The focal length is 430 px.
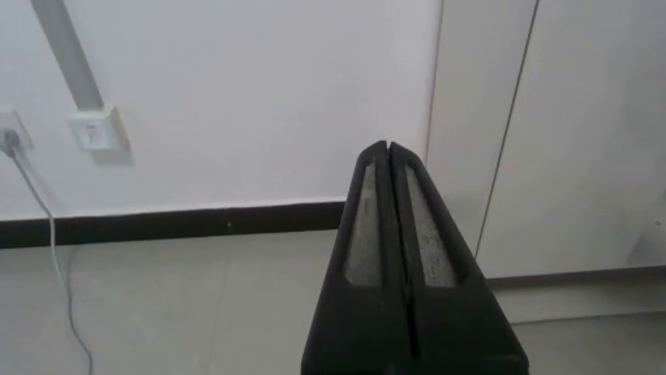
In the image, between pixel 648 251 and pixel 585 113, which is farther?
pixel 648 251

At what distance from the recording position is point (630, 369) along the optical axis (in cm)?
53.9

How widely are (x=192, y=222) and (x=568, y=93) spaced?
537 mm

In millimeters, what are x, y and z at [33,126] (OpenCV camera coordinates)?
(-392, -80, 564)

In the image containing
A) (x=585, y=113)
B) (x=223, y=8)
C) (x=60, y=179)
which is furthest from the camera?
(x=60, y=179)

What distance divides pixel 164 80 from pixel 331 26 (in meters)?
0.223

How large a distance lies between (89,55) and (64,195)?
8.88 inches

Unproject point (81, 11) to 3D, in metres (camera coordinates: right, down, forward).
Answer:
(-0.290, -0.204, 0.490)

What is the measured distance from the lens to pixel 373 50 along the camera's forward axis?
539mm

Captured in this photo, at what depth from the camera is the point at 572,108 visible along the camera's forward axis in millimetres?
365

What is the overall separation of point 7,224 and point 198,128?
1.094 ft

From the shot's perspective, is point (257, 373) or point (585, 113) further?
point (257, 373)

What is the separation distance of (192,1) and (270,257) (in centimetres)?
37.3

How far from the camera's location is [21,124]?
0.561 m

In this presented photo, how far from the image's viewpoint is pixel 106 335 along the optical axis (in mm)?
579

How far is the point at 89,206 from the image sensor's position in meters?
0.641

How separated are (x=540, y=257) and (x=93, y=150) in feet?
1.936

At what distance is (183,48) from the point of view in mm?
522

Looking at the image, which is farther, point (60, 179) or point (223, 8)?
point (60, 179)

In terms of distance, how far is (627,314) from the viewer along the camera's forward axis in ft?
1.969

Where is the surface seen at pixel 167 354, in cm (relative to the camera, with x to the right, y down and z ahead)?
(-21.3, 21.6, 55.8)

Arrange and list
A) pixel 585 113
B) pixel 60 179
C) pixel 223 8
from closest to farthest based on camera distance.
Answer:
1. pixel 585 113
2. pixel 223 8
3. pixel 60 179

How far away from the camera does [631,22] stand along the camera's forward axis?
321 mm
